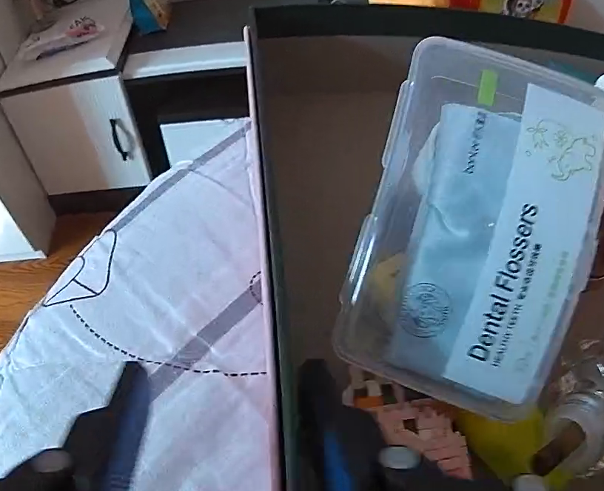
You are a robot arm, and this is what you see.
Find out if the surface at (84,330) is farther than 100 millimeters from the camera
yes

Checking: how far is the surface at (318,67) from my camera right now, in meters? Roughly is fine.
0.23

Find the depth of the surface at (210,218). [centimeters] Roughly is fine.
19

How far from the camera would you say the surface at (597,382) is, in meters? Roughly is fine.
0.11

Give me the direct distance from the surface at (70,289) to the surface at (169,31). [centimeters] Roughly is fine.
94

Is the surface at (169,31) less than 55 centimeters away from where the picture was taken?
no

